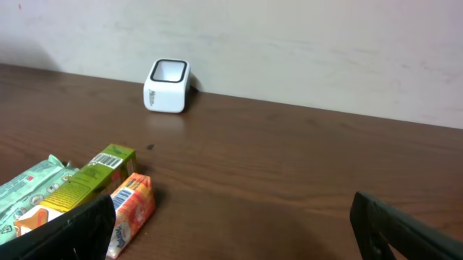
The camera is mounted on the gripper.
If a divider were set up midway between the green-and-white packet at [32, 185] and the white scanner, which compartment would the white scanner end up in, from the camera's view: left or right?
Right.
If a vertical line is drawn on the image halfway between the green-and-white packet at [32, 185] and the white scanner, is the white scanner to its left or right?
Right.
A shout from the camera bounces off each object. Which of the white scanner or the green-and-white packet at [32, 185] sends its echo back quicker?
The green-and-white packet.
